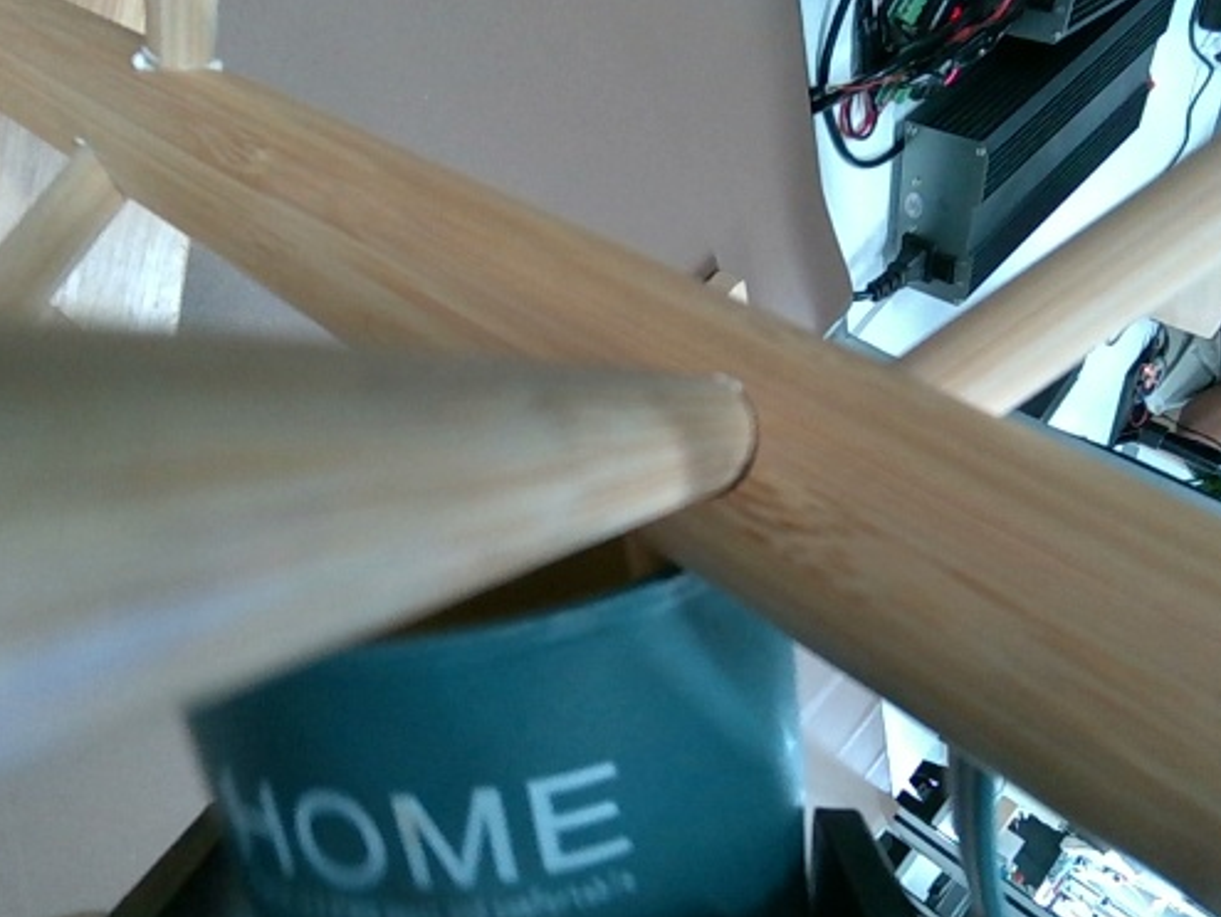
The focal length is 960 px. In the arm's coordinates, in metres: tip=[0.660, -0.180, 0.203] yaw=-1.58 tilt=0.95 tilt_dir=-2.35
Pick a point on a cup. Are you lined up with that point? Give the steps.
Cup: at (463, 824)
Going straight down, the gripper lands at: (48, 401)
Offset right in the image ≈ -0.025 m, after correcting for the viewing angle (in raw pixels, the point is right of the landing spot)
Offset up in the image ≈ 0.067 m, after correcting for the viewing angle (in raw pixels, the point is below the landing spot)
Image right, in the arm's axes = (cos(yaw), sin(yaw)) = (cos(-1.58), sin(-1.58)) = (-0.009, -1.000)
Image up, in the arm's axes = (-sin(yaw), cos(yaw)) = (1.000, -0.009)
Move = offset right * image right + offset up * image up = -0.025 * (-0.009, -1.000) + 0.067 * (1.000, -0.009) = (0.067, 0.024) m
New position = tip + move = (0.660, -0.180) + (0.067, 0.024) = (0.727, -0.156) m
Length of the move = sqrt(0.067^2 + 0.024^2) = 0.071 m
Lined up (within 0.02 m)? 0.071 >= 0.02, so no
